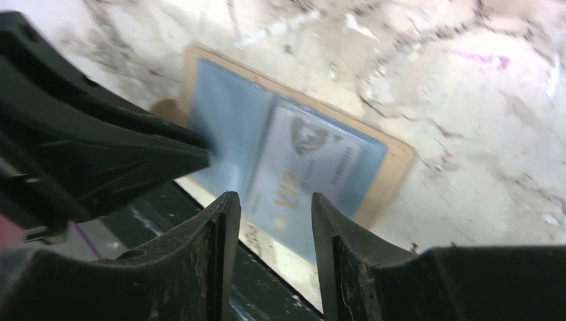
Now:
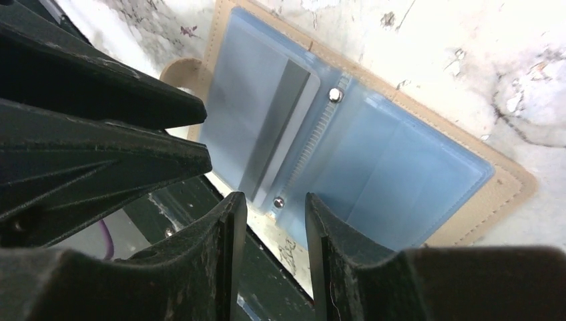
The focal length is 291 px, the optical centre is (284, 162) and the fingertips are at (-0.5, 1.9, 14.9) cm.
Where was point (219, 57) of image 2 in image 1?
[194, 95]
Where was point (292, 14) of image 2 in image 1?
[228, 52]
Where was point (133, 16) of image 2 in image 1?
[111, 66]
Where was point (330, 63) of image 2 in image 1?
[270, 88]
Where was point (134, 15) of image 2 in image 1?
[111, 65]
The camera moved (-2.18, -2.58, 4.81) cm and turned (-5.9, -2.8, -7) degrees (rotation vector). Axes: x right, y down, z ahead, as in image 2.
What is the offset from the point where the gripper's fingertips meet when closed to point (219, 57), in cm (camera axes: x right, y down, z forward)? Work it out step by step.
In image 1: (194, 95)
Lens distortion: small
Corrected for the turn = (194, 95) rotated by (5.9, 2.8, 7) degrees = (218, 54)
Disparity in y = 54 − 57 = -3 px, too small to triangulate
Depth by eye ≈ 16.4 cm
Right of the camera = (x − centre x) × depth / focal length = (219 − 284) × 16.4 / 291 = -3.7 cm
Down from the camera = (y − centre y) × depth / focal length = (57 − 162) × 16.4 / 291 = -5.9 cm
From the fingertips = (right, down, depth) − fingertips = (-3.7, -5.9, 16.4) − (-0.5, 1.9, 14.9) = (-3.2, -7.8, 1.5) cm
Between the fingers? no
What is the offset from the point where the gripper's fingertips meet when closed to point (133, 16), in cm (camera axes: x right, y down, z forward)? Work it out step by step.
In image 1: (111, 66)
Lens distortion: small
Corrected for the turn = (111, 66) rotated by (5.9, 2.8, 7) degrees = (138, 14)
Disparity in x = 138 − 133 = 5 px, too small to triangulate
Depth by eye ≈ 19.3 cm
Right of the camera ≈ -10.2 cm
Down from the camera ≈ -9.8 cm
From the fingertips = (right, down, depth) − fingertips = (-10.2, -9.8, 19.3) − (-0.5, 1.9, 14.9) = (-9.7, -11.7, 4.4) cm
Between the fingers? no
